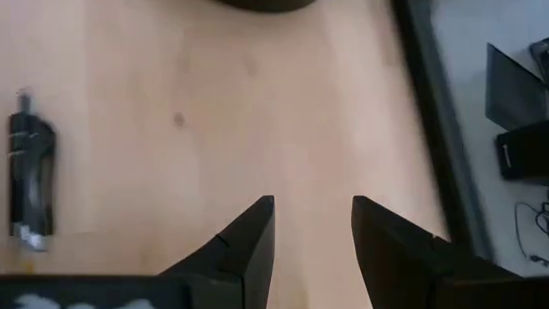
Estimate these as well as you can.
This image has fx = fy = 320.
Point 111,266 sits 5 inches from the camera.
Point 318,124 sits 8 inches from the camera.
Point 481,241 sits 8 inches from the camera.
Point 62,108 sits 6 inches from the camera.
